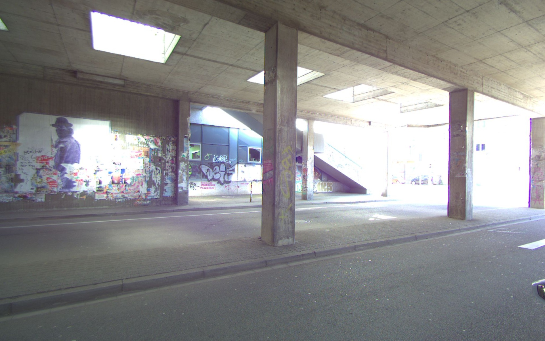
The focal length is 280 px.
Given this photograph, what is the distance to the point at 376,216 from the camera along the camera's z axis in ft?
31.3

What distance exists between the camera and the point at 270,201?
5.25 metres

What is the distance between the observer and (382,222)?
7.56 meters

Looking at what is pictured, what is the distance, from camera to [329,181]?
2164 cm

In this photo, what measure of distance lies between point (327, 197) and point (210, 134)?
25.7 feet

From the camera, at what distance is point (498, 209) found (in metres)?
11.3

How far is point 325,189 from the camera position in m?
21.5

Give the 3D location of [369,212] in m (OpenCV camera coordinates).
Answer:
(3.69, 1.47, 10.84)

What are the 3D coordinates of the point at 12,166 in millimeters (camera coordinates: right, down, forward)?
(-8946, -211, 9557)

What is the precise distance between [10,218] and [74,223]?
2.54 meters

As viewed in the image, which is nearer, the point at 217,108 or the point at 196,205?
the point at 196,205

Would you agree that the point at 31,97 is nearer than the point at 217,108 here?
Yes

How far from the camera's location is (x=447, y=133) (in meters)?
9.45

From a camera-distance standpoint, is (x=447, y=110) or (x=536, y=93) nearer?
(x=447, y=110)

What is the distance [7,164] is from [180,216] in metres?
6.19

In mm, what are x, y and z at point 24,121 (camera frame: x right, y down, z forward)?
(-8670, -1698, 9700)

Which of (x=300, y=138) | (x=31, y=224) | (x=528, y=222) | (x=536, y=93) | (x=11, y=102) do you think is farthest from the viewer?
(x=300, y=138)

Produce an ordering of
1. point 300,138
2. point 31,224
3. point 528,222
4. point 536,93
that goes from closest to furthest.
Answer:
point 31,224 < point 528,222 < point 536,93 < point 300,138

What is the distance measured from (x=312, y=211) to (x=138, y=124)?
7.88m

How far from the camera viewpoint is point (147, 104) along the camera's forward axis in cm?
1173

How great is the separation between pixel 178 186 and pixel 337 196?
9.66 m

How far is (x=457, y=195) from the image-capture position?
903 cm

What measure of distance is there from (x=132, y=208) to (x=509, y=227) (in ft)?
40.3
